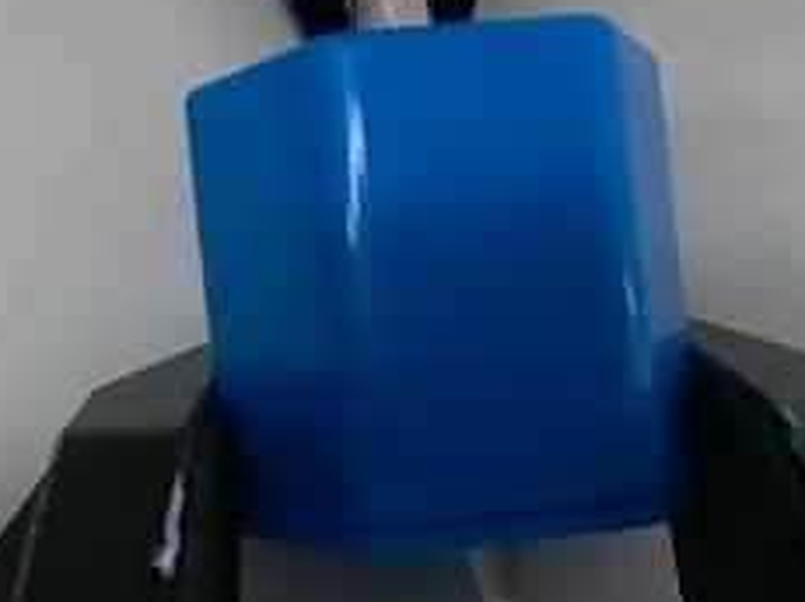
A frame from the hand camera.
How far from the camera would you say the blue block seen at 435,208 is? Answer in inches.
Depth: 3.2 in.
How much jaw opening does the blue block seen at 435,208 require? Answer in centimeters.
It measures about 3.0 cm.
